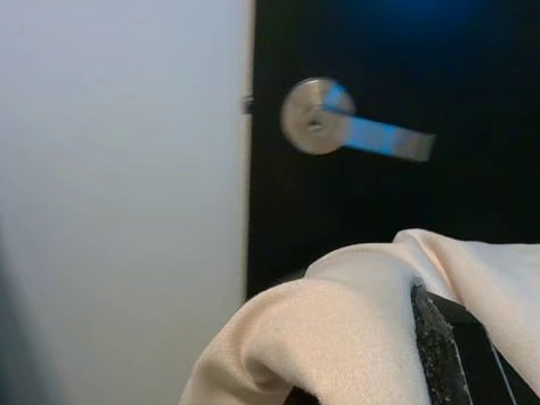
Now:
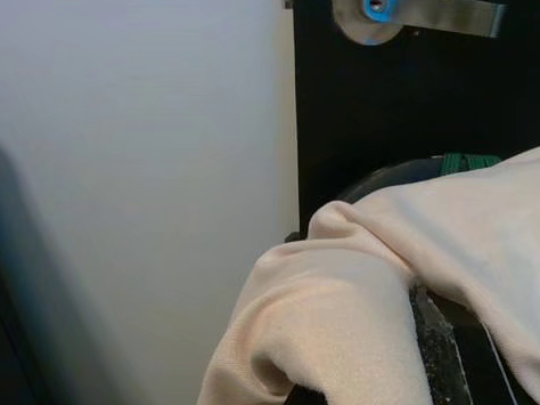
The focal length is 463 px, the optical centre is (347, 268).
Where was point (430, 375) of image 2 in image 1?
on the gripper
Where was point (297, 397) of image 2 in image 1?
on the gripper
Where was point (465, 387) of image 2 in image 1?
on the gripper
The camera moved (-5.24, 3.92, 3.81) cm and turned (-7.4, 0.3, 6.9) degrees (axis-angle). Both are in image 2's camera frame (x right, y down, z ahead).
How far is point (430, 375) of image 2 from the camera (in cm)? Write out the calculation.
Same point in image 1: it moves with the camera, so can't triangulate
Depth: about 6.7 cm
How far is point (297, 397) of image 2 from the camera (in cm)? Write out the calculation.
Same point in image 1: it moves with the camera, so can't triangulate
Depth: about 6.8 cm
